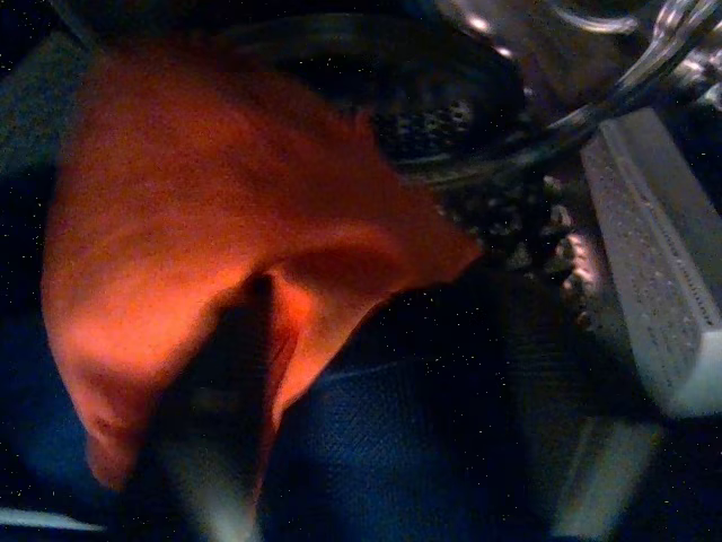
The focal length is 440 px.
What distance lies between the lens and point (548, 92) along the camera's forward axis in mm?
429

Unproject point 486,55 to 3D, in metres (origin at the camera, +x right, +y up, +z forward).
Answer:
(0.113, 0.189, 0.387)

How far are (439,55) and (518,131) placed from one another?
120 millimetres

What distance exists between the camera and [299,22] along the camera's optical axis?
13.18 inches

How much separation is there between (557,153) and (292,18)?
0.280 m

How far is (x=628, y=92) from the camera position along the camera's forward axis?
1.388 ft

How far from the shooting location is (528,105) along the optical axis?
43.7 centimetres

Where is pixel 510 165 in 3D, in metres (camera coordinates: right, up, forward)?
(0.149, 0.103, 0.434)

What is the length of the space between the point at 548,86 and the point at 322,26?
22.9 centimetres

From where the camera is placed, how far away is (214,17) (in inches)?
13.18

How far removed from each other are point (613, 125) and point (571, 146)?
0.039 m

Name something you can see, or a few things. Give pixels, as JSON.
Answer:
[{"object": "perforated drum", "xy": [451, 102]}, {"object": "orange-red garment", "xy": [191, 215]}]

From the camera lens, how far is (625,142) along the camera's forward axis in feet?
1.322

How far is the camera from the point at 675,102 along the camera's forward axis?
1.358 feet

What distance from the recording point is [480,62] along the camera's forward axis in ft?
1.276
